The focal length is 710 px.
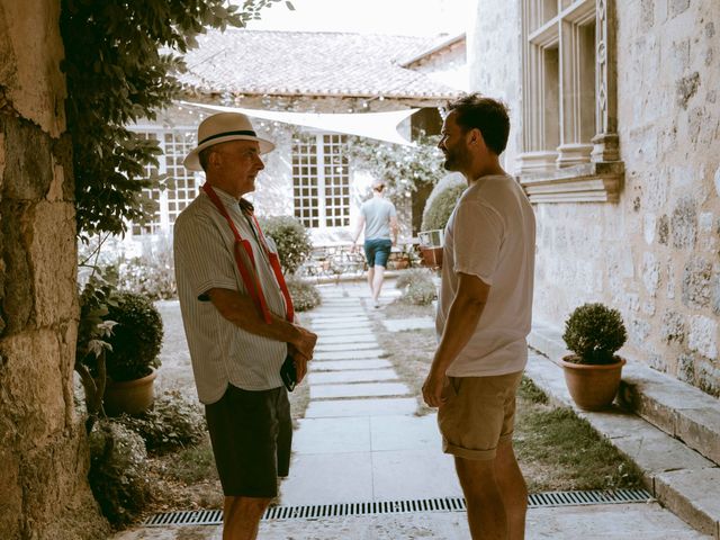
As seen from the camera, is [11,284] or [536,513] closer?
[11,284]

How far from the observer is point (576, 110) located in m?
6.16

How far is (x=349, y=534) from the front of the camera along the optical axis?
2918mm

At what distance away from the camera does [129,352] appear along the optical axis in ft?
13.7

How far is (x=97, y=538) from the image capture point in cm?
279

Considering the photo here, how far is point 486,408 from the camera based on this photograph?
2260mm

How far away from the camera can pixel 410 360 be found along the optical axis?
6383 mm

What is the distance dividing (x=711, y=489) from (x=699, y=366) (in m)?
1.19

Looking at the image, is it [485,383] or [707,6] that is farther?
[707,6]

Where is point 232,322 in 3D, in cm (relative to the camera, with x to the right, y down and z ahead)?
(-40, 16, 222)

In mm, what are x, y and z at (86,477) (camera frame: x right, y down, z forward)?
(-1101, 834, 2861)

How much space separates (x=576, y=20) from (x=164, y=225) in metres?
10.3

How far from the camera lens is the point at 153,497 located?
10.8 feet

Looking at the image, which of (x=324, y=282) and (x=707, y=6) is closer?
(x=707, y=6)

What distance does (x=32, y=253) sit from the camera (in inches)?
95.9

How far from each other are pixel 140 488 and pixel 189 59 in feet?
43.9

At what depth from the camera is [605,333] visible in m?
4.21

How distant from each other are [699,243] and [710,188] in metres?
0.32

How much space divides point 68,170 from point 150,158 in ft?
2.00

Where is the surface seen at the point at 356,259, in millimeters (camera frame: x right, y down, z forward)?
(-76, -206, 13695)

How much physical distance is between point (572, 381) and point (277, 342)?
8.19 feet

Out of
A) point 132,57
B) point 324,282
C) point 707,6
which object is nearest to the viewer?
point 132,57

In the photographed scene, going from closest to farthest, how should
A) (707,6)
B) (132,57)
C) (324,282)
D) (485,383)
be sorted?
(485,383), (132,57), (707,6), (324,282)
